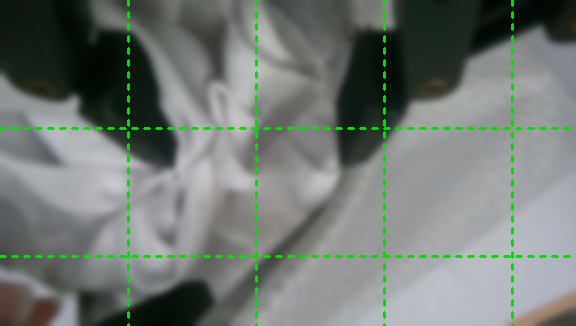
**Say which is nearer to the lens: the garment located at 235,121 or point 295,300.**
The garment located at 235,121.

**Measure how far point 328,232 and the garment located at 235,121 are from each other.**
That's roughly 1.8 in.

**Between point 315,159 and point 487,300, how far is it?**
Somewhere around 11.9 in.

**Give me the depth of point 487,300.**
11.5 in, roughly.

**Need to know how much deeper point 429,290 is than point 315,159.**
Around 6.7 in, I think.

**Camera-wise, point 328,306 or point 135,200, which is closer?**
I'd say point 135,200.

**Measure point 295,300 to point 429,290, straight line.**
Somewhere around 4.9 in.

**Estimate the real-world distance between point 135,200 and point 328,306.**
Around 8.5 in, point to point.

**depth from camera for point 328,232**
Maybe 3.6 in.

